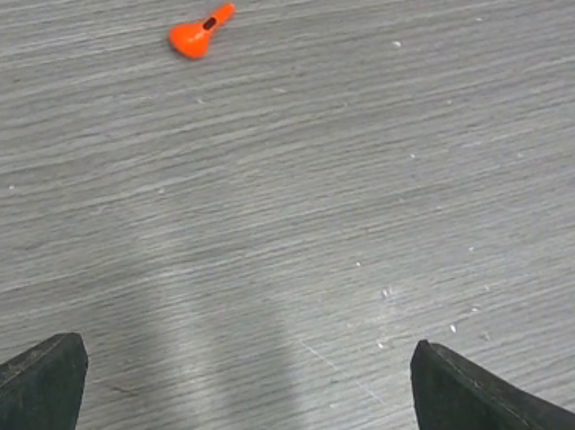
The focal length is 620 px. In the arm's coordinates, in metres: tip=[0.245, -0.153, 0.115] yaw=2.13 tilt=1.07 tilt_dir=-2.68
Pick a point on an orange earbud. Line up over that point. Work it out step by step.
Orange earbud: pixel (189, 38)
Where the gripper would land: (202, 365)
Error right in the picture ≈ -0.011 m
Error up in the picture ≈ 0.132 m
Picture right, in the arm's axes = (cos(yaw), sin(yaw)) = (cos(2.13), sin(2.13)) = (-0.531, 0.848)
Picture up, in the arm's axes = (-sin(yaw), cos(yaw)) = (-0.848, -0.531)
Move = error right * picture right + error up * picture up = -0.011 * (-0.531, 0.848) + 0.132 * (-0.848, -0.531) = (-0.106, -0.079) m
New position = tip + move = (0.245, -0.153) + (-0.106, -0.079) = (0.139, -0.232) m
Distance to move = sqrt((-0.106)^2 + (-0.079)^2) = 0.132 m
Lined up to begin with (within 0.02 m)? 0.132 >= 0.02, so no
